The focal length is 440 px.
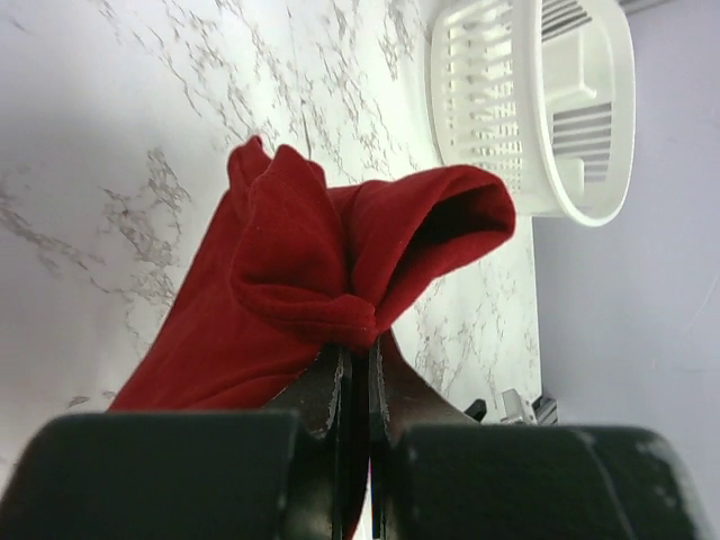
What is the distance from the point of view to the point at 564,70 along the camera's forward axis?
0.722 metres

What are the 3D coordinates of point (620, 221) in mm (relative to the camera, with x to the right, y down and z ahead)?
(453, -91, 780)

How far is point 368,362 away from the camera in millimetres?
104

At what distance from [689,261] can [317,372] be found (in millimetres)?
831

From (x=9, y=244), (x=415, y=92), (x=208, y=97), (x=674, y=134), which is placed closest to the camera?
(x=9, y=244)

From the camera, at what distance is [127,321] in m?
0.329

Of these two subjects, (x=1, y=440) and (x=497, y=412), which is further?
(x=497, y=412)

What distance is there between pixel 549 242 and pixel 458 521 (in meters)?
0.913

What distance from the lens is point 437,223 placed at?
0.152 metres

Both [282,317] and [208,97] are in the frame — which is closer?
[282,317]

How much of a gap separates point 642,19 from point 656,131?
0.588ft

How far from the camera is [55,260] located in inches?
11.59

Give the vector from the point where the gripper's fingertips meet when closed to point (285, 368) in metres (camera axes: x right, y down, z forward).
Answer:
(-0.023, 0.011, -0.014)

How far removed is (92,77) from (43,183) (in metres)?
0.084

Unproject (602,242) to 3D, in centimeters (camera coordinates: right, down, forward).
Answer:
(43.4, -5.4, 80.5)

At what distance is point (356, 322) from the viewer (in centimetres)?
12.0

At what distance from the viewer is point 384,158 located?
0.529m

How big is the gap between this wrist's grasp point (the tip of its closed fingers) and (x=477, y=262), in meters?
0.574

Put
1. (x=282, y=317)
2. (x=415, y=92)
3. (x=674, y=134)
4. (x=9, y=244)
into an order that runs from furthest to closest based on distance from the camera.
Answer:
(x=674, y=134) → (x=415, y=92) → (x=9, y=244) → (x=282, y=317)

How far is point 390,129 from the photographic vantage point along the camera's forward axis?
536 mm

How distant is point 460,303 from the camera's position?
26.07 inches

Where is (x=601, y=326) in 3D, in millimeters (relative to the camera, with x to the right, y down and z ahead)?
(447, 105, 833)

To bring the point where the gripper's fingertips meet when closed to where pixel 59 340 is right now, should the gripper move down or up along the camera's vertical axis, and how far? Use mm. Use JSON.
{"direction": "down", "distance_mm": 28}

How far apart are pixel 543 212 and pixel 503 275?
18.9 cm

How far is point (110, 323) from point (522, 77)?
17.98 inches

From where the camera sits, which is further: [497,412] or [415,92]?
[497,412]

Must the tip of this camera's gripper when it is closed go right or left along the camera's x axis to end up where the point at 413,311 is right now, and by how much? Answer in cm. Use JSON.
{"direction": "right", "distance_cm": 6.3}
